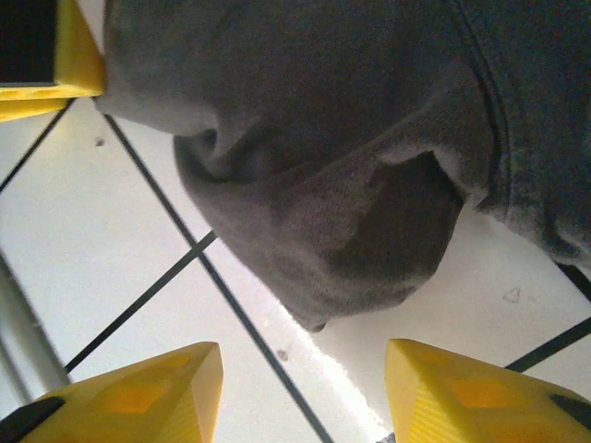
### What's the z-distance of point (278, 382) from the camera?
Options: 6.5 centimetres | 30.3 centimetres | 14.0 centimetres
14.0 centimetres

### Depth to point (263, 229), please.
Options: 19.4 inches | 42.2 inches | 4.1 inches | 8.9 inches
4.1 inches

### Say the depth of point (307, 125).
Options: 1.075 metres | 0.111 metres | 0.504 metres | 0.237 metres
0.111 metres

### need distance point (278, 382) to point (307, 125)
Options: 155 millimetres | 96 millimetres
96 millimetres

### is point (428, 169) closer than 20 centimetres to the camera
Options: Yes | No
Yes

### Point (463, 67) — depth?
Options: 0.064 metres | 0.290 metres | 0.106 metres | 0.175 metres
0.106 metres

